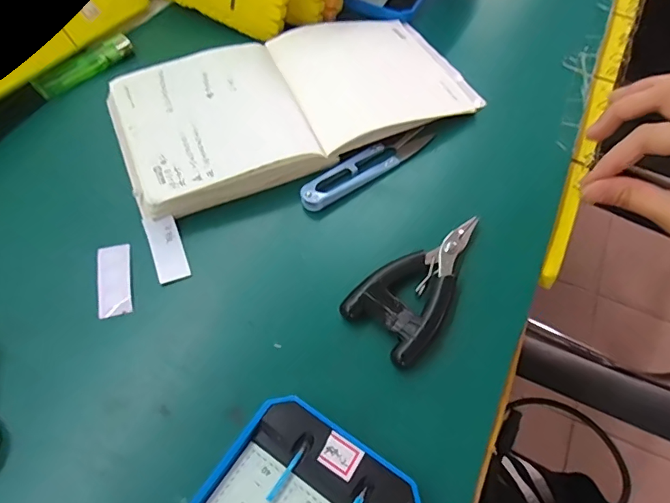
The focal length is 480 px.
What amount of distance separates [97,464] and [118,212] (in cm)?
15.5

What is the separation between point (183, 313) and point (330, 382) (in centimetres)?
9.2

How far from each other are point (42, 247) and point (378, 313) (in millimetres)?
213

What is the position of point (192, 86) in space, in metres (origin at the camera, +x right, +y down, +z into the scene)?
(-0.099, -0.115, 0.336)

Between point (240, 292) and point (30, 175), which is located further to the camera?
point (30, 175)

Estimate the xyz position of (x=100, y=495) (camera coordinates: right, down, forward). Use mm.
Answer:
(-109, 113, 223)

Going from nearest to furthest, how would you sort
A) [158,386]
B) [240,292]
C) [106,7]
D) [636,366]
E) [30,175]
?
[158,386]
[240,292]
[30,175]
[106,7]
[636,366]

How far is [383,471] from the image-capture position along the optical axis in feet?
0.728

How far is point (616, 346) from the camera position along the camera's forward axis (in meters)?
1.143

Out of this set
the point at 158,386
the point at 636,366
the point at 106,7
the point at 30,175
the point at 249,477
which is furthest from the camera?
the point at 636,366

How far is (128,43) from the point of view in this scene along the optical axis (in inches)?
14.80

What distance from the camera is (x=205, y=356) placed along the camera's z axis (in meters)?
0.259

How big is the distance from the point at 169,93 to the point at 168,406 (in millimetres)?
210

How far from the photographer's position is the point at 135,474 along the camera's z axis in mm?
229

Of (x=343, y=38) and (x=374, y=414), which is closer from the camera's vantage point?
(x=374, y=414)

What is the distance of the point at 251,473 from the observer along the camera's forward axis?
0.744ft

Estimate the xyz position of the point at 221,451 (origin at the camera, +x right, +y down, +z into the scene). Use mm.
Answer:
(-55, 98, 236)

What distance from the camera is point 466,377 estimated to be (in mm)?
260

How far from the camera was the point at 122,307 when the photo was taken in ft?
0.894

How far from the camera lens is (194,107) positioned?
12.88 inches

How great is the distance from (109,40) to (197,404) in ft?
0.968

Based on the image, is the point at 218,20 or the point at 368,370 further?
the point at 218,20

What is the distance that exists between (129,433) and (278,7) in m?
0.315
